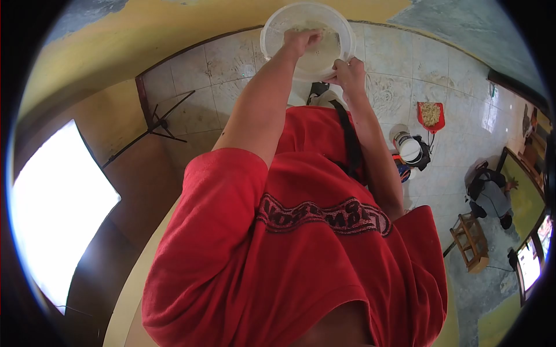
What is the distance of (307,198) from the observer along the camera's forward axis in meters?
0.24

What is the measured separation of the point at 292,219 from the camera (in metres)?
0.22

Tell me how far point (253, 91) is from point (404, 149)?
125.4 cm

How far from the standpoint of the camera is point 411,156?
1072mm

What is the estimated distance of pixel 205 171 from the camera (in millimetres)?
178

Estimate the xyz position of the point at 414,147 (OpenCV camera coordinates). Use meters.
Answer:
(0.952, -0.198, 1.046)

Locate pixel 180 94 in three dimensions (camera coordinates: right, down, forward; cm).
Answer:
(-90.3, -69.2, 123.9)

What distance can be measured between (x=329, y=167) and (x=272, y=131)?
0.11m

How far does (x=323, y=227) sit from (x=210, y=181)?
0.13 meters

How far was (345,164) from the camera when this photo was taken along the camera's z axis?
352mm

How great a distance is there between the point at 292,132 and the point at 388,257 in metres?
0.30

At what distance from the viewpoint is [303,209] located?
0.743ft

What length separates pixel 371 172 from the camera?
346mm

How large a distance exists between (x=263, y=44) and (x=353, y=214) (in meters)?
0.40

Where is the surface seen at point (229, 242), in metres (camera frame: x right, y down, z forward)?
(-0.052, 0.064, 0.153)

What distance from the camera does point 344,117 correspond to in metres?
0.41

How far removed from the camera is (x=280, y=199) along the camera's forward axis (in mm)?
248
